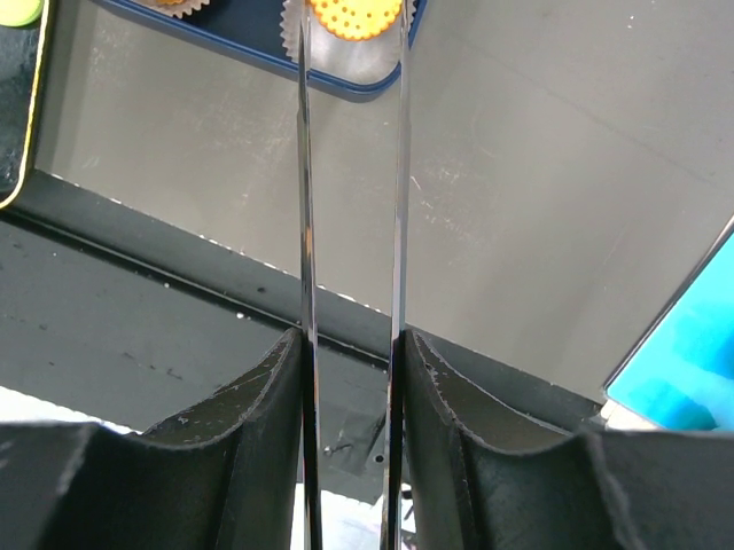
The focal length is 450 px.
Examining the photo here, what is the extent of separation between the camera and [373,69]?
0.26 metres

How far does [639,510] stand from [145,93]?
314 mm

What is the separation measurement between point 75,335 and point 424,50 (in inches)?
11.75

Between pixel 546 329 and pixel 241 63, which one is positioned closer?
pixel 241 63

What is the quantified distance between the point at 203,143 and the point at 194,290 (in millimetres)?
101

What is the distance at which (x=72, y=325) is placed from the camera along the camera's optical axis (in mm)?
304

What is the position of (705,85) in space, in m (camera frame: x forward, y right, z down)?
(0.294, 0.225, -0.128)

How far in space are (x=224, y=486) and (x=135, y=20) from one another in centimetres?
29.5

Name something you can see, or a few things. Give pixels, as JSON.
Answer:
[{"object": "round orange cookie", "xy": [352, 10]}]

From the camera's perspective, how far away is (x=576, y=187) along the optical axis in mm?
307

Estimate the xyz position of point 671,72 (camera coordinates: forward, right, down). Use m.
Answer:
(0.290, 0.199, -0.135)

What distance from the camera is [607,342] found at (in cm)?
34.3

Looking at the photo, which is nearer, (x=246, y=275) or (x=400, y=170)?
(x=400, y=170)

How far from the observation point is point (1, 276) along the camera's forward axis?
29.3cm

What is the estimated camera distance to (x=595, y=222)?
1.035 feet

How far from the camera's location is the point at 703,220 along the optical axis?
32.1 cm

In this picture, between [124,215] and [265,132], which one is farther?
[124,215]

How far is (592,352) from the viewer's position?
1.130 ft
